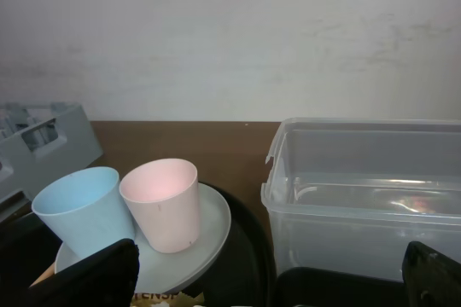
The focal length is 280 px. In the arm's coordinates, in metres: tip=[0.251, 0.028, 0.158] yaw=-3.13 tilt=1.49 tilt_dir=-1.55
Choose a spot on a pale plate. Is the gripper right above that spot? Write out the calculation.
Pale plate: pixel (170, 271)
Spot straight below the gripper: below the image
Error right in the image: about -0.114 m
Error up in the image: about 0.123 m
Image right, in the arm's axes = (cos(yaw), sin(yaw)) = (cos(-3.13), sin(-3.13)) = (-1.000, -0.012)
Image up, in the arm's axes = (-sin(yaw), cos(yaw)) = (0.012, -1.000)
Move = error right * image right + error up * image up = -0.114 * (-1.000, -0.012) + 0.123 * (0.012, -1.000) = (0.115, -0.122) m
Goal = tip + move = (0.251, 0.028) + (0.115, -0.122) = (0.366, -0.094) m
Distance to move = sqrt(0.115^2 + (-0.122)^2) = 0.168 m
Lined up (within 0.02 m)? 0.168 >= 0.02, so no
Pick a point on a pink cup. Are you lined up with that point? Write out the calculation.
Pink cup: pixel (158, 186)
Spot straight below the gripper: below the image
Error right in the image: about -0.122 m
Error up in the image: about 0.167 m
Image right, in the arm's axes = (cos(yaw), sin(yaw)) = (cos(-3.13), sin(-3.13)) = (-1.000, -0.012)
Image up, in the arm's axes = (-sin(yaw), cos(yaw)) = (0.012, -1.000)
Move = error right * image right + error up * image up = -0.122 * (-1.000, -0.012) + 0.167 * (0.012, -1.000) = (0.124, -0.166) m
Goal = tip + move = (0.251, 0.028) + (0.124, -0.166) = (0.375, -0.138) m
Distance to move = sqrt(0.124^2 + (-0.166)^2) = 0.207 m
Lined up (within 0.02 m)? 0.207 >= 0.02, so no
